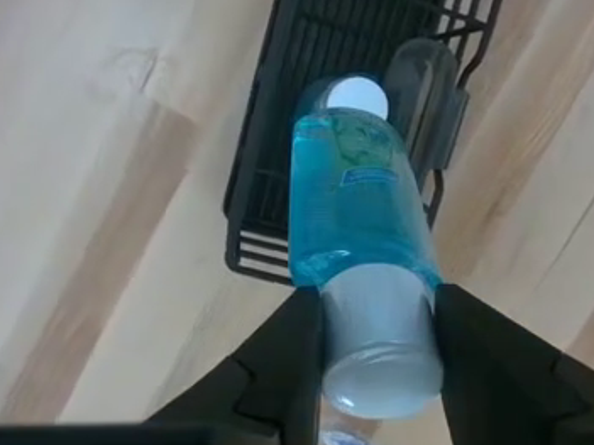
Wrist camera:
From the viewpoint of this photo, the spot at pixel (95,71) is 28 centimetres away.
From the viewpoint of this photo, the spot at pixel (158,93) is 29 centimetres away.
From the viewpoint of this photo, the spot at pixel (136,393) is 32 centimetres away.
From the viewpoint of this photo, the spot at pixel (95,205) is 30 centimetres away.
